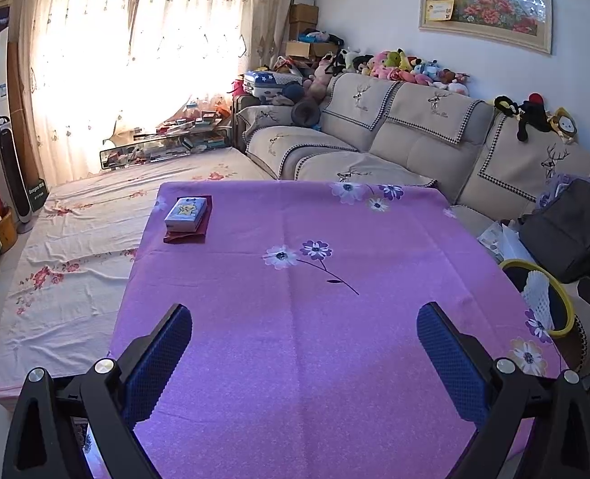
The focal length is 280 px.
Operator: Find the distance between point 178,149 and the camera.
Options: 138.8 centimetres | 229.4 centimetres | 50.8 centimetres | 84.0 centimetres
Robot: 229.4 centimetres
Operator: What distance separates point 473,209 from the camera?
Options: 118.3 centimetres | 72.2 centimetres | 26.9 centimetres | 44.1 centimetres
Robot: 118.3 centimetres
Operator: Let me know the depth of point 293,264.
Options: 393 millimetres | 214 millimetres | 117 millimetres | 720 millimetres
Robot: 393 millimetres
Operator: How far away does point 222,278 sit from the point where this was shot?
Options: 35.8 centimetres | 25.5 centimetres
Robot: 35.8 centimetres
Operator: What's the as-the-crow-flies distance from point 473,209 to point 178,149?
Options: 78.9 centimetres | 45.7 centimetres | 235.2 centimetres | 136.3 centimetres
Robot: 235.2 centimetres
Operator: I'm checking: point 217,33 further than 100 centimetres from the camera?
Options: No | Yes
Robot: Yes
